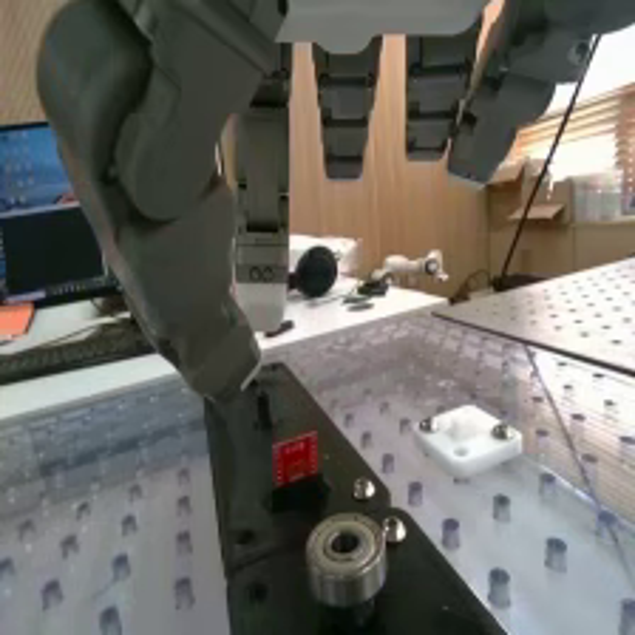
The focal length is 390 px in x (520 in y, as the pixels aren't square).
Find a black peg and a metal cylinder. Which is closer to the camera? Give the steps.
Black peg: pixel (265, 409), depth ≈ 22.9 cm
Metal cylinder: pixel (347, 562), depth ≈ 10.8 cm
Depths: 10.8 < 22.9
Answer: metal cylinder
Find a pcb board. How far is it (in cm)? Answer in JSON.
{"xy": [296, 457], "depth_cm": 16.3}
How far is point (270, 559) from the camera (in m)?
0.137
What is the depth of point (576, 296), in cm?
42.0
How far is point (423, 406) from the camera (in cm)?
24.1
